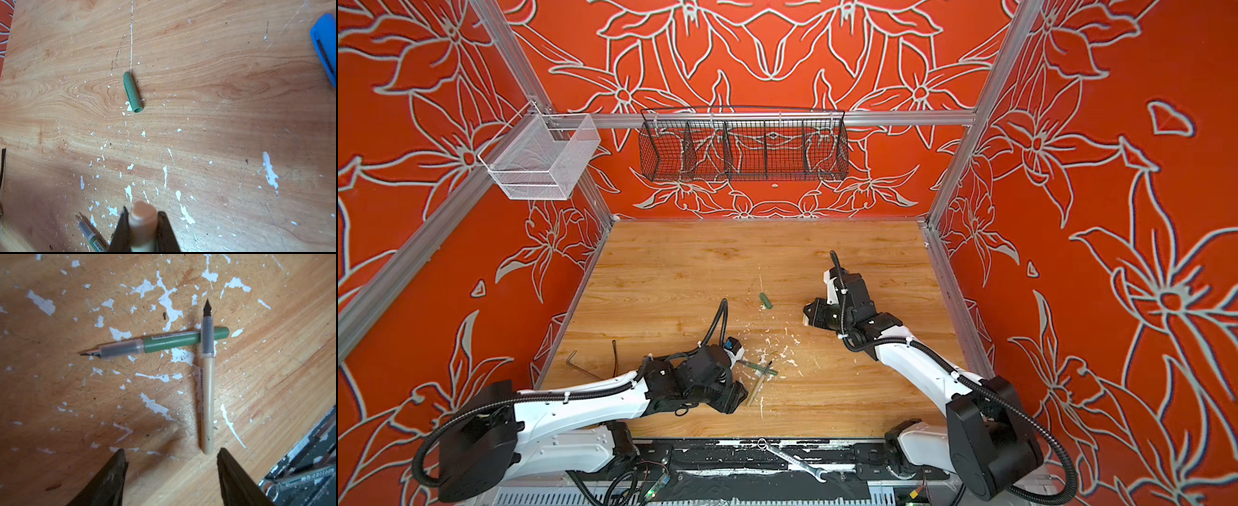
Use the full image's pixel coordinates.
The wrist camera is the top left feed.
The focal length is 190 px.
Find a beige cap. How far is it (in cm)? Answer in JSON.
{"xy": [143, 231], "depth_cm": 7.8}
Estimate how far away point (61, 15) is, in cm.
43.8
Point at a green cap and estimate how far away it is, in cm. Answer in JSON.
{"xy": [133, 92], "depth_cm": 25.7}
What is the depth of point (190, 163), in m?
0.205
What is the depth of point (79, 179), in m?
0.308
